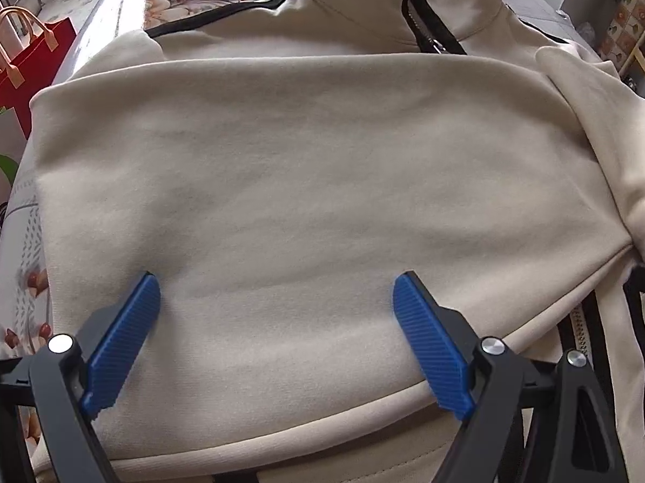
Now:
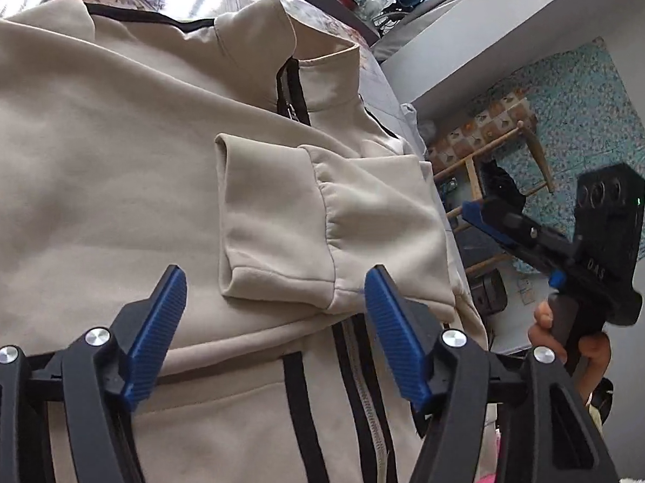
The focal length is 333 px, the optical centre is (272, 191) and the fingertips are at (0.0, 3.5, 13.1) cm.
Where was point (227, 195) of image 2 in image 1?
[386, 176]
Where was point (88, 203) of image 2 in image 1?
[191, 245]
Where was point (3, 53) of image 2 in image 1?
[63, 115]
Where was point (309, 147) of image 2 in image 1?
[478, 78]
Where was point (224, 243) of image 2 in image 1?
[395, 248]
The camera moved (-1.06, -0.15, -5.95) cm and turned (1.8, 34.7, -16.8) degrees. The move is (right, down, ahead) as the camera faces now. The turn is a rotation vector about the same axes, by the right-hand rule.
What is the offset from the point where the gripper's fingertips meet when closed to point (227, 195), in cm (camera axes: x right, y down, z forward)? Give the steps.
Match in image 1: (386, 176)
Lens distortion: small
With the camera's turn undone = (386, 176) rotated by (-1.8, -34.7, 16.8) degrees = (179, 190)
Disparity in x = 179 - 227 = -48 px
Pixels from centre = 179 - 272 = -93 px
Depth = (focal length * move right - pixels from centre * move ahead) / disparity = (333 * (-1.06) - (-93) * (-5.95)) / (-48) = (-352.98 - 553.35) / (-48) = -906.33 / (-48) = 18.9 cm
Right of the camera = (x - centre x) * depth / focal length = (227 - 272) * 18.9 / 333 = -2.6 cm
Down from the camera = (y - centre y) * depth / focal length = (195 - 191) * 18.9 / 333 = 0.2 cm
Offset = (right, down, depth) - fingertips = (-2.6, 0.2, 18.9) - (0.0, 3.5, 13.1) = (-2.6, -3.3, 5.8) cm
If I closed now, would that point be between the fingertips? no
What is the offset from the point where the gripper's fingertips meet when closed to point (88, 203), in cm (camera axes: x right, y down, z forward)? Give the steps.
Match in image 1: (191, 245)
Lens distortion: too large to triangulate
Depth by eye ~ 13.9 cm
Right of the camera ~ -8.6 cm
Down from the camera ~ 0.5 cm
Offset = (right, down, depth) - fingertips = (-8.6, 0.5, 13.9) - (0.0, 3.5, 13.1) = (-8.6, -3.0, 0.8) cm
If I closed now, would that point be between the fingertips? no
